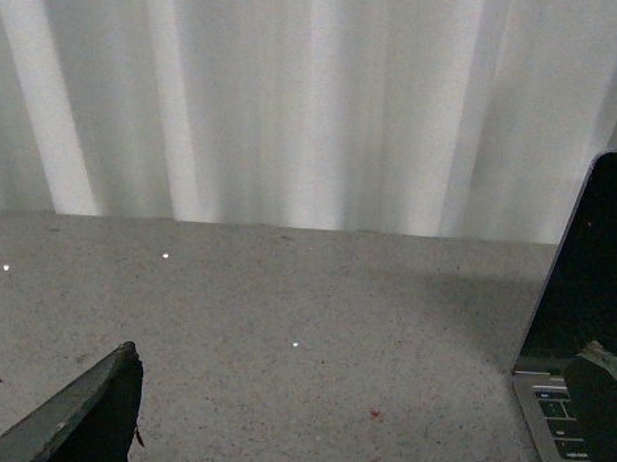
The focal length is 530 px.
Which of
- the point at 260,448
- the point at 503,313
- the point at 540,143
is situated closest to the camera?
the point at 260,448

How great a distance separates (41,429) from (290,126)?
53.5cm

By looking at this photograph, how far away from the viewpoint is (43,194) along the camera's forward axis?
682 mm

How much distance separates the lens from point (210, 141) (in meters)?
0.603

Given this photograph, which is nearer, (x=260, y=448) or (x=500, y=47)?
(x=260, y=448)

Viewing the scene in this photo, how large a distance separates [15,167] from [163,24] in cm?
29.7

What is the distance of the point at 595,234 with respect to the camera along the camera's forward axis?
13.56 inches

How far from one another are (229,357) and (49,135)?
35.8 centimetres

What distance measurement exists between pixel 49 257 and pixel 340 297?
32.2cm

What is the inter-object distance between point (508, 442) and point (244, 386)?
205mm

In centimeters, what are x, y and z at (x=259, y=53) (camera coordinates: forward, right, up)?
(56.5, -5.2, 18.9)

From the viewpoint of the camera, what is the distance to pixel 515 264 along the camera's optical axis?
1.956 feet

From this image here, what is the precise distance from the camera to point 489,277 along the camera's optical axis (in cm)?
57.0

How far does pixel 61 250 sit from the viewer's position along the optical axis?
1.930 ft

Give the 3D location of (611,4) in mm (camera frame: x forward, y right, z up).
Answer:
(506, 290, 216)

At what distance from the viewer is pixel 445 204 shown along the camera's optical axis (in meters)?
0.615

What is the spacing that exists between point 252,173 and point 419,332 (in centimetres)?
28.4

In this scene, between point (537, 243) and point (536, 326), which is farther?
point (537, 243)

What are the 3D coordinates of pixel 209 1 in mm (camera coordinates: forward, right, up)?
(533, -99, 230)

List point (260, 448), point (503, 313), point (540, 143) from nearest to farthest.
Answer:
point (260, 448) → point (503, 313) → point (540, 143)

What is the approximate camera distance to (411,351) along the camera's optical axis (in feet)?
1.515

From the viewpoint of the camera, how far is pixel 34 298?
507mm

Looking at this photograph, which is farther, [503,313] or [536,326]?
[503,313]
